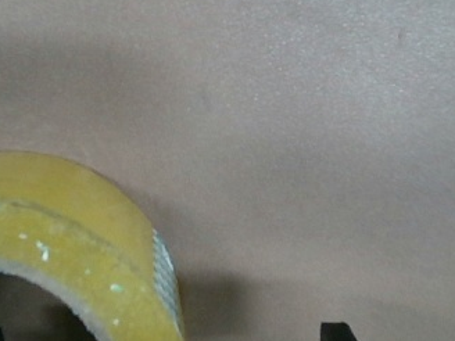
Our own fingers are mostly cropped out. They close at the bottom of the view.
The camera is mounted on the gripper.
[request] Measure the sideways offset of the tape from the jaws.
A) right 0.025 m
B) left 0.025 m
[reply] B) left 0.025 m
[request] Need depth of the tape from the camera.
A) 0.525 m
B) 1.139 m
C) 0.242 m
D) 0.112 m
[reply] D) 0.112 m
[request] In the wrist camera's image, what's the vertical gap between the tape and the gripper's pointing direction?
A) up 0.049 m
B) down 0.049 m
[reply] A) up 0.049 m
